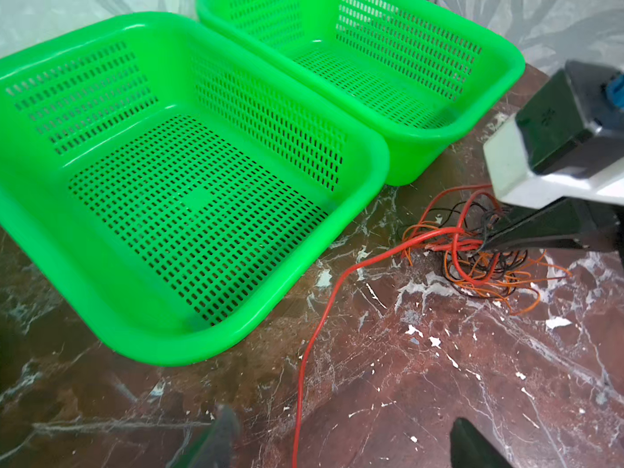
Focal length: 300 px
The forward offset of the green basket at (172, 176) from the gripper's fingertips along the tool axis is 306 mm.
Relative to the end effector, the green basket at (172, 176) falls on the left.
